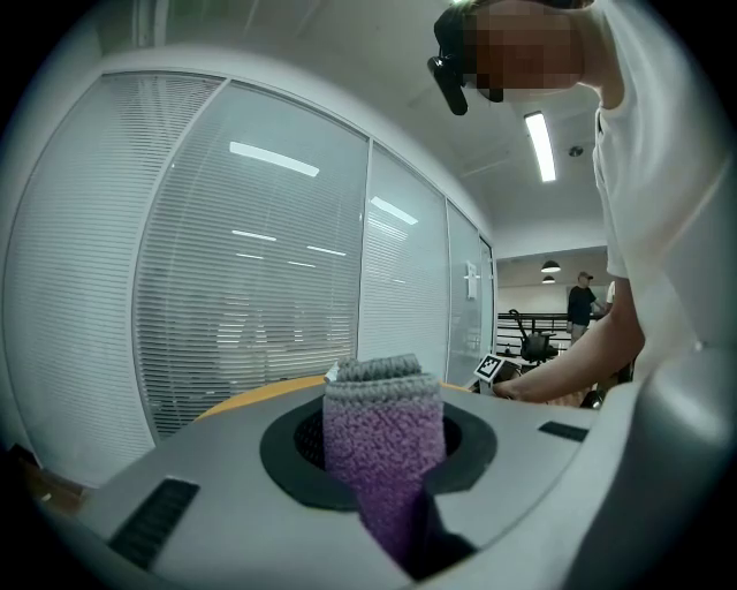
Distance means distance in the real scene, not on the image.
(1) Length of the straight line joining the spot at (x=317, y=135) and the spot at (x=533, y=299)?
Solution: 200.4in
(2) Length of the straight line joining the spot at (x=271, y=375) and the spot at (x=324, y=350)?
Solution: 11.3in
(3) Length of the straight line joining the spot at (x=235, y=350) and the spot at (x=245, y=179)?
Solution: 30.6in
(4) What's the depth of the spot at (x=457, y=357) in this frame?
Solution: 70.7in
